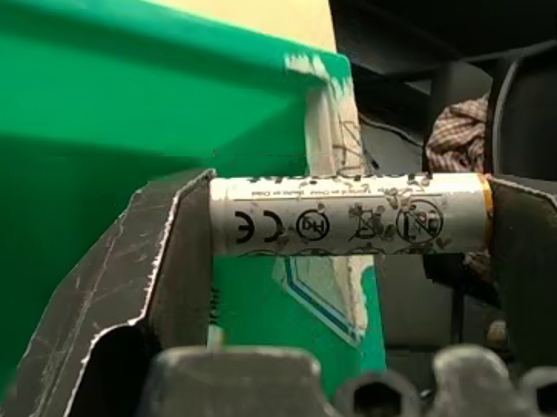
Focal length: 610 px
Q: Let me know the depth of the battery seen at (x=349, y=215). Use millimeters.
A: 102 mm
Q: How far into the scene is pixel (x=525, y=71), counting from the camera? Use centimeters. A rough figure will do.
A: 90 cm
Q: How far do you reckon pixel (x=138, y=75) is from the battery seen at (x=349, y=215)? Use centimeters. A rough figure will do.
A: 9 cm
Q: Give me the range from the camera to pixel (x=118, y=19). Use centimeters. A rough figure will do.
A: 15 cm
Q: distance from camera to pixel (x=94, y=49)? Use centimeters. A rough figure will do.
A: 15 cm
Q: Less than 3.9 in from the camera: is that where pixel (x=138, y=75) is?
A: no
